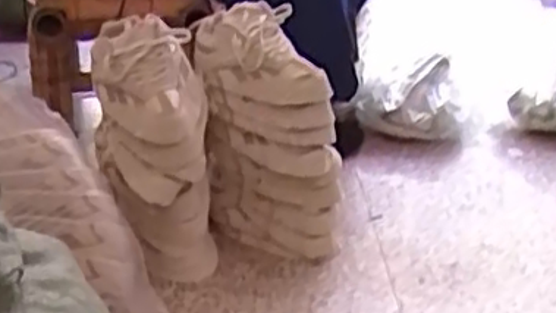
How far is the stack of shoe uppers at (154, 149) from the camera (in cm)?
129.5
